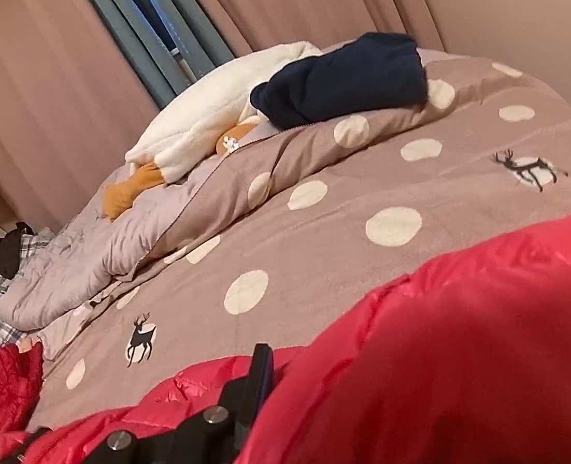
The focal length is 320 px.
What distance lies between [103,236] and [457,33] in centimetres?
148.2

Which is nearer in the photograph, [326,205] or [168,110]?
[326,205]

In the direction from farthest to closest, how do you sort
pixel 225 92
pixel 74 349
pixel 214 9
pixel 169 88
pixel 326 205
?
pixel 169 88 > pixel 214 9 > pixel 225 92 > pixel 74 349 > pixel 326 205

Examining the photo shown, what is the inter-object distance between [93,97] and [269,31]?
76.4cm

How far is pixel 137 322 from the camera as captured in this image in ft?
1.483

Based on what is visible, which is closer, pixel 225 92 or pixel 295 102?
pixel 295 102

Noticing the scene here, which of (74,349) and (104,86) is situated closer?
(74,349)

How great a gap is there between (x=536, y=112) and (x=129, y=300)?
76.8cm

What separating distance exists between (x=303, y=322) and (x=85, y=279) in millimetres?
590

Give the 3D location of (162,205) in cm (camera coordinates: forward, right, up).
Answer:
(54.8, -22.1, 5.3)

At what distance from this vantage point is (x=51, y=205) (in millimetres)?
1268

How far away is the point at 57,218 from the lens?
1.307m

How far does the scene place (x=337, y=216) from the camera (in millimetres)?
404

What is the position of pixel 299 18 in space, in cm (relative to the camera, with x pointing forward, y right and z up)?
(103.9, 4.4, 84.1)

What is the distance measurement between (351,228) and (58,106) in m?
1.406

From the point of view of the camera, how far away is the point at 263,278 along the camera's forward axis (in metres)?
0.382

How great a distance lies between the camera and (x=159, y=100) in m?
1.145

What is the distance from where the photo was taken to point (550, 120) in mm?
333

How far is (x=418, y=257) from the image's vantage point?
289 mm

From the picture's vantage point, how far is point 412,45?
1.631ft

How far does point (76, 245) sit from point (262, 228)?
2.429ft

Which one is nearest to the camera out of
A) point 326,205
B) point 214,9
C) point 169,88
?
point 326,205

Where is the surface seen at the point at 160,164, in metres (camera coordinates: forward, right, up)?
(0.671, -0.279, 0.157)
